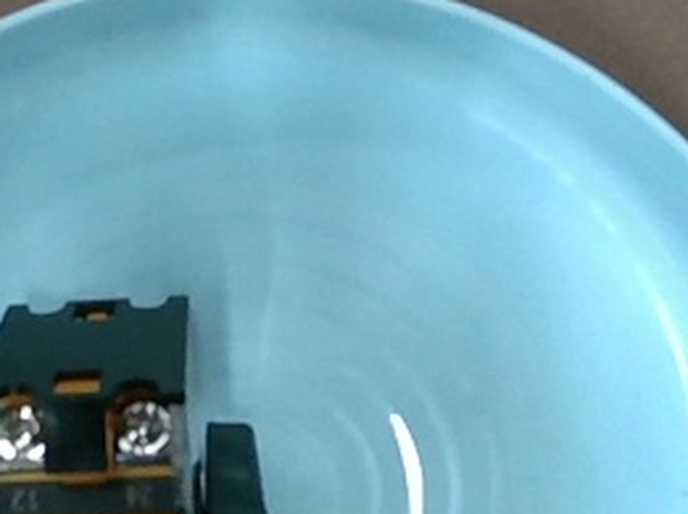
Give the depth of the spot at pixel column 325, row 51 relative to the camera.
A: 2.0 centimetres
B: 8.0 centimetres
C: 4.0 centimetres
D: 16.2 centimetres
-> D
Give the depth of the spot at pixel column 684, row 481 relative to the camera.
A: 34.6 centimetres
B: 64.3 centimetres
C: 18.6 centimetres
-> C
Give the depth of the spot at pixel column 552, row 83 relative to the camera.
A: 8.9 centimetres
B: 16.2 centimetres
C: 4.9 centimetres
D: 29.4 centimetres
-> B
